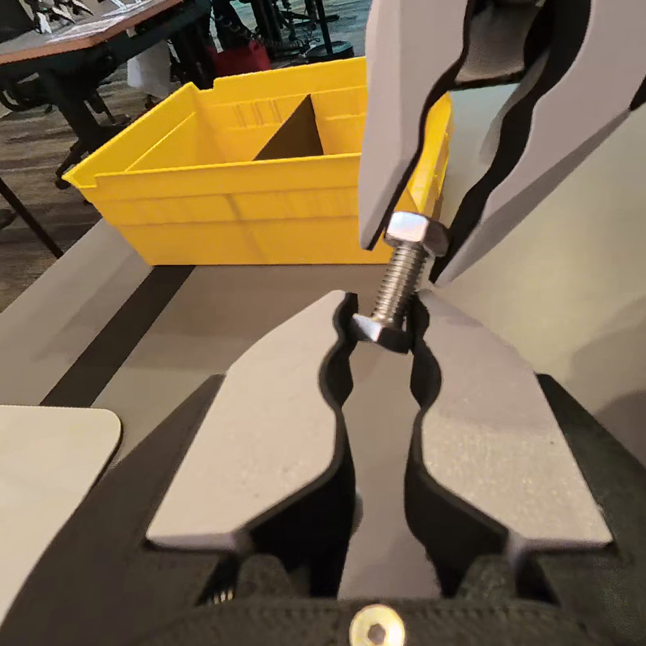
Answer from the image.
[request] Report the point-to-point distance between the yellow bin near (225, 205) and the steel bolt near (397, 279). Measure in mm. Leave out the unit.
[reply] 276
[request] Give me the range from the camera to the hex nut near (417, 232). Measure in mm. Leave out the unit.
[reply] 106
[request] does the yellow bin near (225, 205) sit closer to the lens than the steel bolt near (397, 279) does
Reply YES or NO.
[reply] NO.
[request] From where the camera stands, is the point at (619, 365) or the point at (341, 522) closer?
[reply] point at (341, 522)
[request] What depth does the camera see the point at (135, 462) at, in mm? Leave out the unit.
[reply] 78
